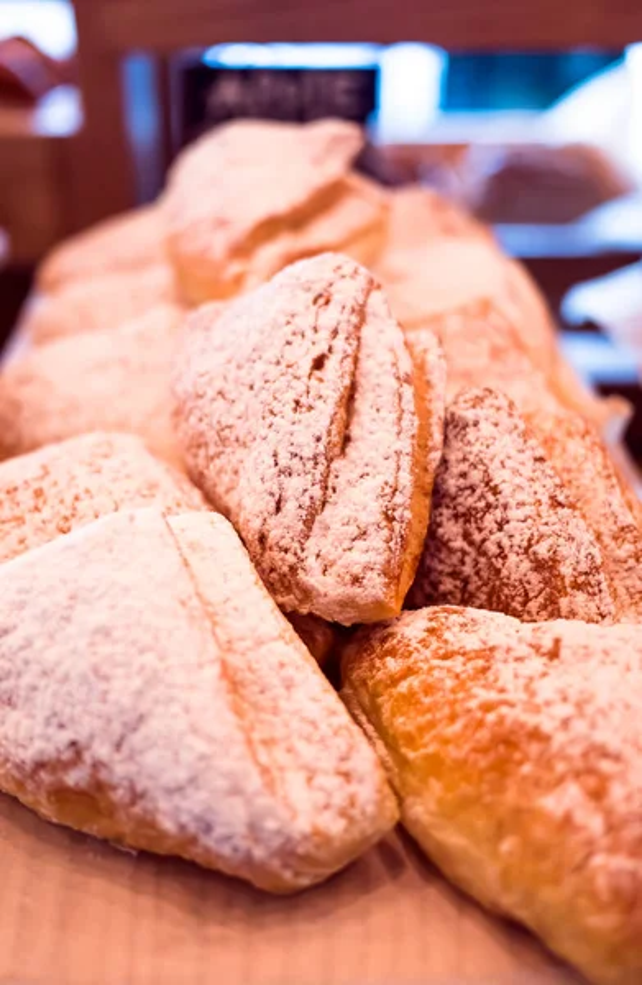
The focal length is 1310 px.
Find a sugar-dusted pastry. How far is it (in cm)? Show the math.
Position in the image: (312, 437)
Endpoints: (276, 276), (358, 621)
Apparent size = sqrt((358 - 276)^2 + (621 - 276)^2) = 355 px
Real size: about 11.0 cm
Depth = focal length * real size / apparent size = 1310 * 11.0 / 355 = 40.6 cm
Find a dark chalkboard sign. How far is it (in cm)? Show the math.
Position in the image: (273, 96)
Endpoints: (181, 99), (376, 91)
Apparent size = sqrt((376 - 181)^2 + (99 - 91)^2) = 195 px
Real size: about 9.6 cm
Depth = focal length * real size / apparent size = 1310 * 9.6 / 195 = 64.5 cm
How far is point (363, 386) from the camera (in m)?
0.41
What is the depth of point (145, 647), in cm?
36.6
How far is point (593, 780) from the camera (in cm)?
35.6
